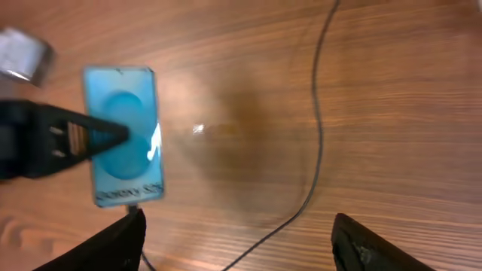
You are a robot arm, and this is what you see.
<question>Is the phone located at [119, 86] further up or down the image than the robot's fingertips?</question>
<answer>up</answer>
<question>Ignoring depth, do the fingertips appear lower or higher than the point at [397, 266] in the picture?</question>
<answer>higher</answer>
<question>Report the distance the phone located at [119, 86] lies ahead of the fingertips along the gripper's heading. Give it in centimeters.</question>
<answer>18.0 cm</answer>
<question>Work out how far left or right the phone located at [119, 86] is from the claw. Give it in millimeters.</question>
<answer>left: 126 mm</answer>
